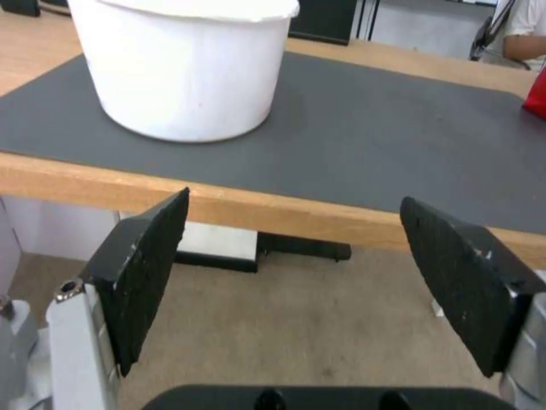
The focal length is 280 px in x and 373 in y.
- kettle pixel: no kettle in view
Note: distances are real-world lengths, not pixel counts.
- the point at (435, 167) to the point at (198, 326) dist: 94 centimeters
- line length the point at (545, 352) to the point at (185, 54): 24 centimeters
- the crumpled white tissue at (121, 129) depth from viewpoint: not in frame
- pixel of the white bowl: (182, 62)
